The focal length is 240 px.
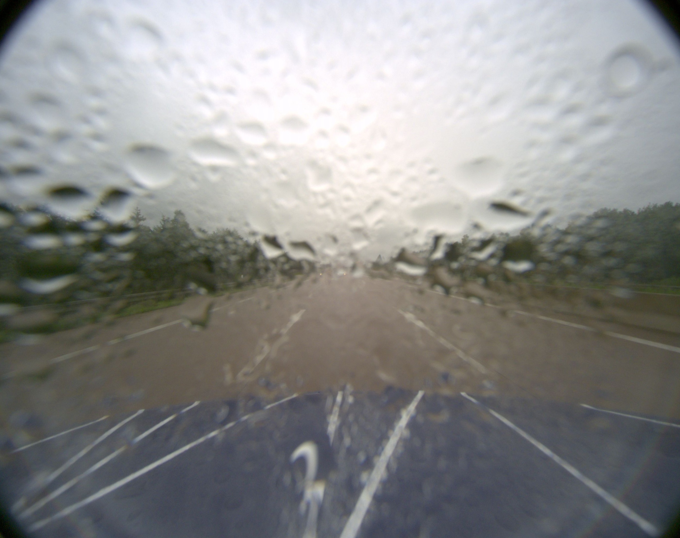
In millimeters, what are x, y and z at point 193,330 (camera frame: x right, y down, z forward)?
(-4373, 1744, 7067)

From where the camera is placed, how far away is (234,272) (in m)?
43.7

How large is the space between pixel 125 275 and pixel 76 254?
5.43m

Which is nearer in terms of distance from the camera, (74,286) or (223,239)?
(74,286)

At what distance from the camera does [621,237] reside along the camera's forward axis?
147ft

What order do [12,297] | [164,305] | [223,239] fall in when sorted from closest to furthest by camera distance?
1. [164,305]
2. [12,297]
3. [223,239]

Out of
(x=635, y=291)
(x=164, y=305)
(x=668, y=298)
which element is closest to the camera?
(x=668, y=298)

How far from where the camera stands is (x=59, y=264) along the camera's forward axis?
65.8 ft

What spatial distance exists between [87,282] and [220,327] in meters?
24.6

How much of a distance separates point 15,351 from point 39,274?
888 inches

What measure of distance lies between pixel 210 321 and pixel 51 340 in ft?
12.7

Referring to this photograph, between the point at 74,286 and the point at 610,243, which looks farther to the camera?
the point at 610,243

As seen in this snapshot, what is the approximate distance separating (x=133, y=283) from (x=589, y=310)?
36.6 metres

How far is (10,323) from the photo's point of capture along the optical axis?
628cm

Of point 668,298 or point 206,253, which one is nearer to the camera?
point 668,298

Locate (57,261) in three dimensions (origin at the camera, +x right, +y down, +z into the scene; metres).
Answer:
(-25.16, -0.89, 21.14)

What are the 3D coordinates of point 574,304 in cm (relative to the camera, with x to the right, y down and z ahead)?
(686, 97, 704)

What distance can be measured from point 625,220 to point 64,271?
87.0m

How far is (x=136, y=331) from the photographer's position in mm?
7126

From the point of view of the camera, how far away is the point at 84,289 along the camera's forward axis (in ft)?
71.2

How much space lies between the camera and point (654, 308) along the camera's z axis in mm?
5233

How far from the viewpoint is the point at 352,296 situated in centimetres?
1406

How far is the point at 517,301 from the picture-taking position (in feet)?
29.9
